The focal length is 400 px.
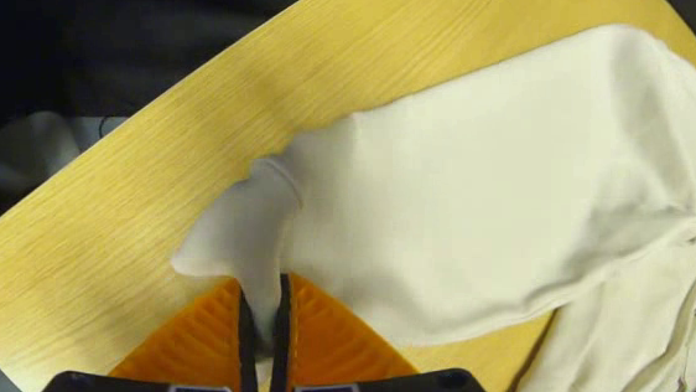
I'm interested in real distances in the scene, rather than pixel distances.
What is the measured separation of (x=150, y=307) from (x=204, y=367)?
9.1 centimetres

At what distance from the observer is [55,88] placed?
2.419 feet

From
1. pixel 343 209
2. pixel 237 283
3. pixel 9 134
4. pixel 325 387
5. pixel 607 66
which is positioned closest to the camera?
pixel 325 387

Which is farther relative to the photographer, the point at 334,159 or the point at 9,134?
the point at 9,134

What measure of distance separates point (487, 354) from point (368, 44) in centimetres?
21.2

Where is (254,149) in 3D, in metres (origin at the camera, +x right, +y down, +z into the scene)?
(-0.046, -0.026, 0.189)

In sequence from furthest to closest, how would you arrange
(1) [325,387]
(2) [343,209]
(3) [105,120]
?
1. (3) [105,120]
2. (2) [343,209]
3. (1) [325,387]

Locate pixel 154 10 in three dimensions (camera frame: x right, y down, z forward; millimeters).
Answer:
(-373, -403, 623)

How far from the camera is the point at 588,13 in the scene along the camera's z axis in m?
0.283

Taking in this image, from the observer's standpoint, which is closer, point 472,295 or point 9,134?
point 472,295

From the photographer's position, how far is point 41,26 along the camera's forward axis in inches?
21.40

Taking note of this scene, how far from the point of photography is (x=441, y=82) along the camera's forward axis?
0.219m

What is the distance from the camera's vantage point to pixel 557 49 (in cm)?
23.9

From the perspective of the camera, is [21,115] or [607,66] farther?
[21,115]

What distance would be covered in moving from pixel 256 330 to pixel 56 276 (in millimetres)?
113

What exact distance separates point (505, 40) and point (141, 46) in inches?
30.01

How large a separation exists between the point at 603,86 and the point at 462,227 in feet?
0.567

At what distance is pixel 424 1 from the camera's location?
0.236 m

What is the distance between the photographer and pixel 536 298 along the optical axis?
199 mm

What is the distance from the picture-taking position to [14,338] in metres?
0.138

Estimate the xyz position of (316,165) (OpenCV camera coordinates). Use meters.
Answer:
(-0.014, -0.016, 0.182)

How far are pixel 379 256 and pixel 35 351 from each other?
18.1 cm

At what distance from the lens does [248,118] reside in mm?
192
